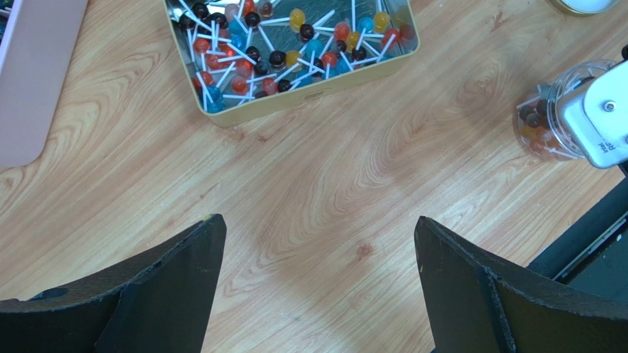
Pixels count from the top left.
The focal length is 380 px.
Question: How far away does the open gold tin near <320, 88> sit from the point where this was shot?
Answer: About 12.5 in.

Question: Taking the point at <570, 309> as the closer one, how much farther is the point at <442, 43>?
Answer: About 11.9 in.

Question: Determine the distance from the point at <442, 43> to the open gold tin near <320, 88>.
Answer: About 5.5 in.

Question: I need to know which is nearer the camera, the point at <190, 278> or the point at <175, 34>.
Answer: The point at <190, 278>.

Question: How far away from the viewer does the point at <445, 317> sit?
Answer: About 4.4 in.

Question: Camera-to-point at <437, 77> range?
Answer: About 14.3 in.

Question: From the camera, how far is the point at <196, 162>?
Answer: About 13.7 in.

